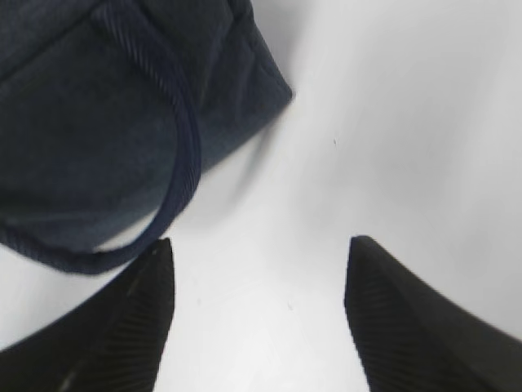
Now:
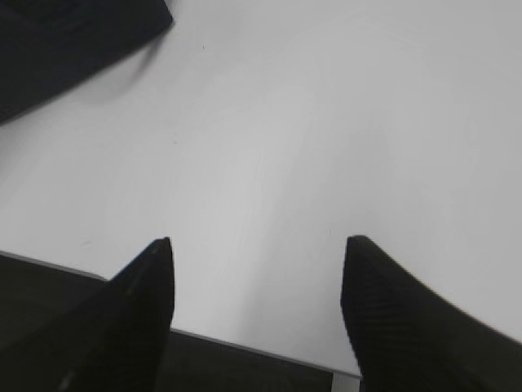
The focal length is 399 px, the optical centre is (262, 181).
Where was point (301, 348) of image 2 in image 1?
out of view
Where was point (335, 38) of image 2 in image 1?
out of view
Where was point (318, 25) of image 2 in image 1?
out of view
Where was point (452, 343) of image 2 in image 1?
on the gripper
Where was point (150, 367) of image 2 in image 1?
on the gripper
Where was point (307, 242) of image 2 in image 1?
out of view
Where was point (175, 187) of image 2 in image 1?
out of view
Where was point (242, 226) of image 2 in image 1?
out of view
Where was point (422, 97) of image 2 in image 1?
out of view
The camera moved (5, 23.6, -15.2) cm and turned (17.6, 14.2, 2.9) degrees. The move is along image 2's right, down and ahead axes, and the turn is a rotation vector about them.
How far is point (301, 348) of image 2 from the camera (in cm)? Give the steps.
In image 1: out of view, so can't triangulate
Depth by eye: about 30.9 cm
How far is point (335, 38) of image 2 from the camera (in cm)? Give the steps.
In image 1: out of view, so can't triangulate
Depth by eye: about 47.5 cm
